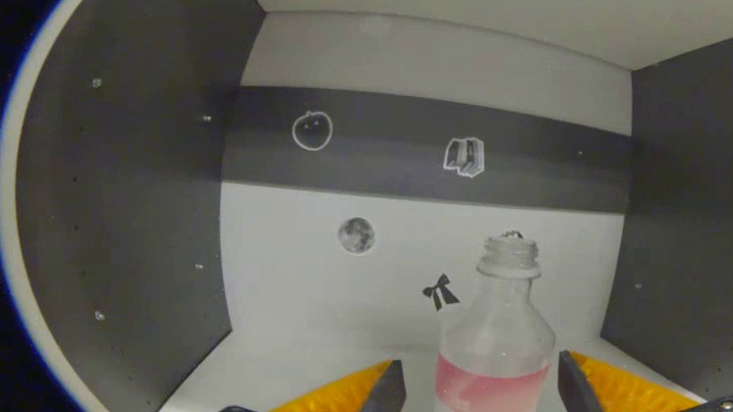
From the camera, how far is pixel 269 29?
272 millimetres

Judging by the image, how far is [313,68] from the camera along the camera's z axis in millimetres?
269

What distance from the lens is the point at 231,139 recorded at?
0.917ft

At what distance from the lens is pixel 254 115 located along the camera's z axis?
276 mm

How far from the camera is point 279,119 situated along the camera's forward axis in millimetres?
273

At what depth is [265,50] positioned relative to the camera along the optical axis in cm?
27.4

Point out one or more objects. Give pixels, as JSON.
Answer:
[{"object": "cabinet", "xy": [124, 161]}, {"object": "bottle", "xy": [491, 375]}]

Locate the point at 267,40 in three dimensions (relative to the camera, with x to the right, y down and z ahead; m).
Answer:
(-0.110, -0.175, 0.273)

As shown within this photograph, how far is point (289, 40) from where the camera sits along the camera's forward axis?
26.9 cm

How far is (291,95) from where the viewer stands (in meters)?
0.271
